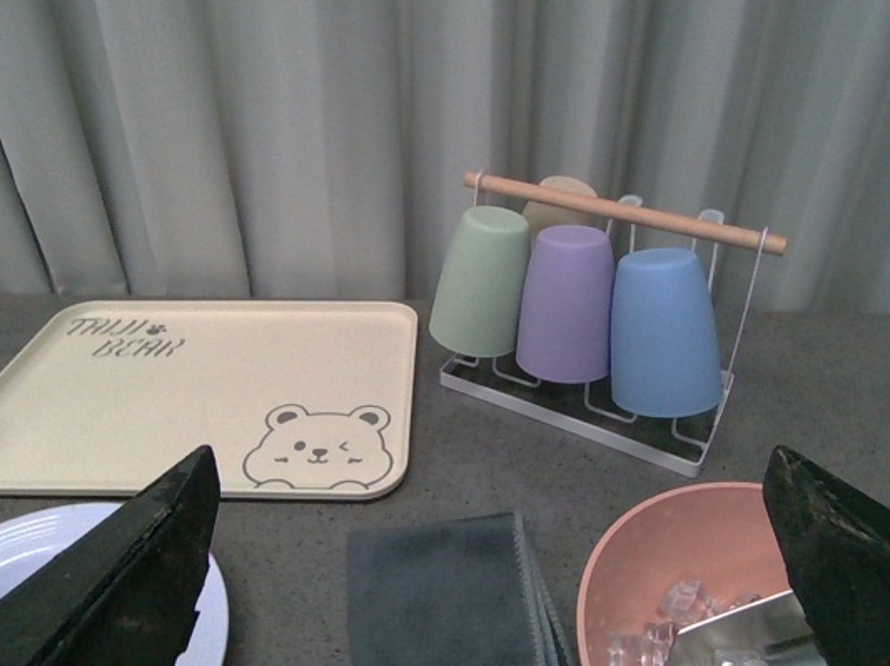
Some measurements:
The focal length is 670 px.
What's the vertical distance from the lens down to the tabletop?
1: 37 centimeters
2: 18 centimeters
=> 1
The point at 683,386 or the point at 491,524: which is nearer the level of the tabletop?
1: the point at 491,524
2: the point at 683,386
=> 1
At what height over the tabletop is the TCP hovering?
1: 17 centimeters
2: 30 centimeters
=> 2
